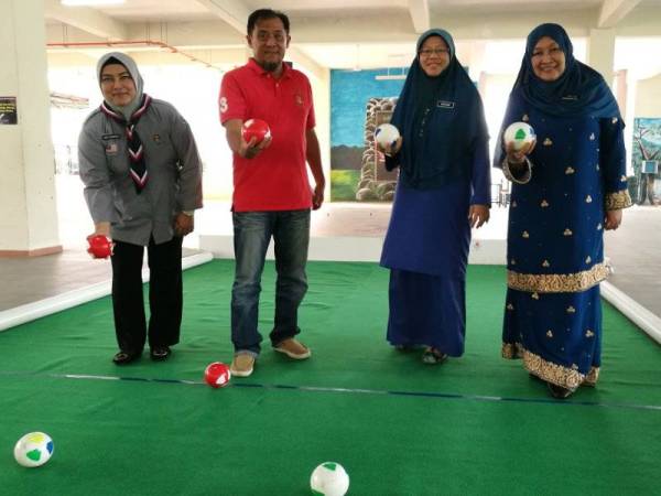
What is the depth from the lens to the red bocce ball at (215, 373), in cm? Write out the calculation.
Opposite edges: (203, 375), (231, 375)
Real size across the line of sight ≈ 11.8 cm
Size in the image = 231 - 203 = 28 px
Focal length ≈ 520 px
Distance = focal length · real size / size in the image = 520 · 11.8 / 28 = 219.1 cm
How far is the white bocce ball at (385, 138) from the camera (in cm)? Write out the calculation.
Opposite edges: (396, 127), (378, 145)
Real size across the line of sight ≈ 11.3 cm
Size in the image = √((396 - 378)² + (145 - 127)²) = 25 px
Distance = focal length · real size / size in the image = 520 · 11.3 / 25 = 235.0 cm
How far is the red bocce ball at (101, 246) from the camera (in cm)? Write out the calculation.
Opposite edges: (87, 246), (112, 246)
Real size across the line of sight ≈ 11.1 cm
Size in the image = 112 - 87 = 25 px
Distance = focal length · real size / size in the image = 520 · 11.1 / 25 = 230.9 cm
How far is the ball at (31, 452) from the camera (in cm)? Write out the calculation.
Opposite edges: (13, 449), (53, 449)
Real size across the line of sight ≈ 12.7 cm
Size in the image = 53 - 13 = 40 px
Distance = focal length · real size / size in the image = 520 · 12.7 / 40 = 165.1 cm
